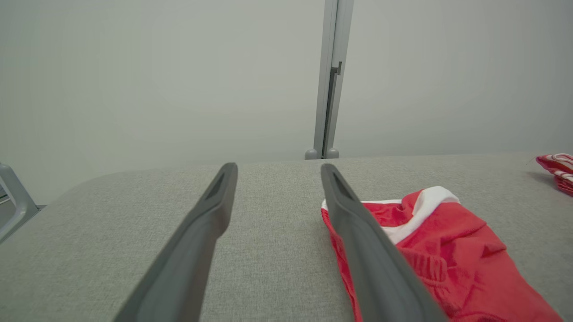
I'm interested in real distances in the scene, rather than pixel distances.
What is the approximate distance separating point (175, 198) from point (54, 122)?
60.7cm

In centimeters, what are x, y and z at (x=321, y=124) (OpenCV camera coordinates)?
(11.1, -9.1, 67.7)

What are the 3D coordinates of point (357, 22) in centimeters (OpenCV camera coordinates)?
(17.8, -33.0, 54.3)

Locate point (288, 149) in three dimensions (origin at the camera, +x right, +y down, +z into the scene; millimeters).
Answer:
(8, -13, 708)

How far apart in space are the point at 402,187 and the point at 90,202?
466mm

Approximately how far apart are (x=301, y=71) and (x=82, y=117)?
24.99 inches

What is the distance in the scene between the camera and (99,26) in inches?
19.81

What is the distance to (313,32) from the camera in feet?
1.799

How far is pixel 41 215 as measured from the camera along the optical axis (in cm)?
30.1

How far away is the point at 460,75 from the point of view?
24.55 inches

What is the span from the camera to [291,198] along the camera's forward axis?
0.308 metres

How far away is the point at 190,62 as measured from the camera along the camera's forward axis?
1.839ft

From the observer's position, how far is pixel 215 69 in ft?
1.883

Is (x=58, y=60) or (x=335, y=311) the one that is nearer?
(x=335, y=311)

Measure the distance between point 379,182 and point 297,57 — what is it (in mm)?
397

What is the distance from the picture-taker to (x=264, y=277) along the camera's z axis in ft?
0.670

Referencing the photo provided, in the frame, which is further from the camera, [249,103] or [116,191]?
[249,103]

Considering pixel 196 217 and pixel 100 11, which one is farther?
pixel 100 11

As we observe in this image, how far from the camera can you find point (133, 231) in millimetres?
260

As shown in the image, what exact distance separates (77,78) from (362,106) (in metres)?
0.786

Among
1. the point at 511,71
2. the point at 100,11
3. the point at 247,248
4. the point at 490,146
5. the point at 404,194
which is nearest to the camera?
the point at 247,248

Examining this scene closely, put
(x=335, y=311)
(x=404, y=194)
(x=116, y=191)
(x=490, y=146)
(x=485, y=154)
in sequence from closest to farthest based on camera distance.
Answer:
1. (x=335, y=311)
2. (x=404, y=194)
3. (x=116, y=191)
4. (x=485, y=154)
5. (x=490, y=146)

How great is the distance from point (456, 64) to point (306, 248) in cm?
69.4
